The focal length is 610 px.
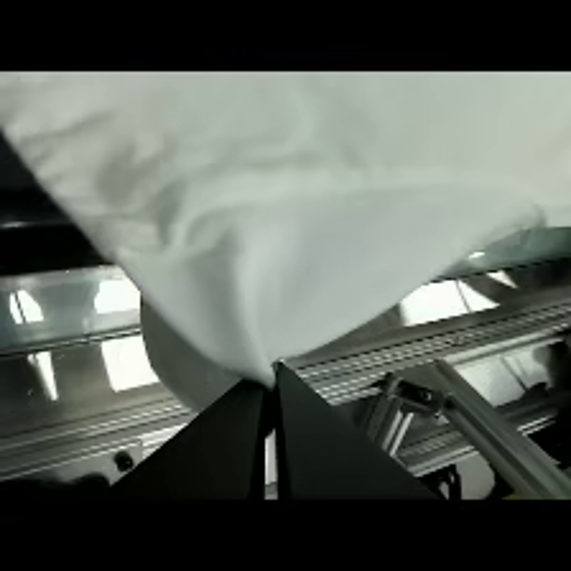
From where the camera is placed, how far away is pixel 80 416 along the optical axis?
296mm

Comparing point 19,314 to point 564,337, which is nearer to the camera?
point 19,314

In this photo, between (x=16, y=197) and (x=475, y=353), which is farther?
(x=475, y=353)

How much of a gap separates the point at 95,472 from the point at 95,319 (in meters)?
0.10

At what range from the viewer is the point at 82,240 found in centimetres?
24.0

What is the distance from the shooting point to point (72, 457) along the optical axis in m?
0.31

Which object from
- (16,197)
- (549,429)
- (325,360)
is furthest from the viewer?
(549,429)

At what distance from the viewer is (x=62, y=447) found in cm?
30.2

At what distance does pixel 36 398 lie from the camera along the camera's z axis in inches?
10.90

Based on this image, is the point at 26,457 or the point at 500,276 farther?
the point at 500,276

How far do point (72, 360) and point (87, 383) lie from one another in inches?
0.69

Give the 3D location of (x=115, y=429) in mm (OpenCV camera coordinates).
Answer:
(-76, 68, 311)

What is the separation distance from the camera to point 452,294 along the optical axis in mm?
392

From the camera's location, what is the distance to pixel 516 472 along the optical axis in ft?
1.16

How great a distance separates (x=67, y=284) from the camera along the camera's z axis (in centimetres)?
24.8

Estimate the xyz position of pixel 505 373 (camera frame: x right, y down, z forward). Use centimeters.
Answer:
(19.0, 6.2, 48.5)

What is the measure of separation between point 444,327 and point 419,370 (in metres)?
0.03

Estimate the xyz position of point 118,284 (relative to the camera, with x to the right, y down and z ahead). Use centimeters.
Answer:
(-6.2, -0.5, 25.9)

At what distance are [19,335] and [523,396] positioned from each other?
0.42 meters

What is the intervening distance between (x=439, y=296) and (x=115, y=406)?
210 mm

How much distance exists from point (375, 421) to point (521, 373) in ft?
0.52

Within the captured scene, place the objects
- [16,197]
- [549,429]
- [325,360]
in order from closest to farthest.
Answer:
1. [16,197]
2. [325,360]
3. [549,429]

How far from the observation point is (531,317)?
1.496ft
